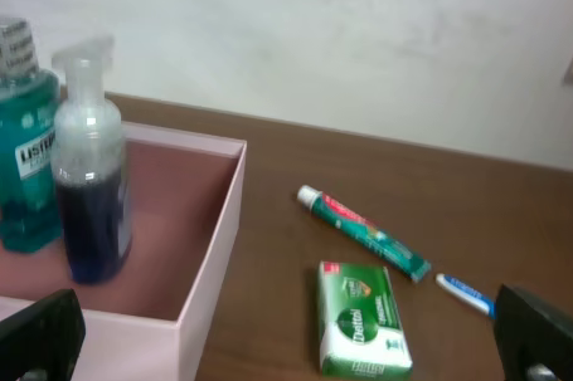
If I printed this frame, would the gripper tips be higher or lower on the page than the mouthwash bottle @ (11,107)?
lower
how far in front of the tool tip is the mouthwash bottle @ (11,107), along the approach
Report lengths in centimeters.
18.5
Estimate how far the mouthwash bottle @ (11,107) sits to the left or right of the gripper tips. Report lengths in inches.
left 7.0
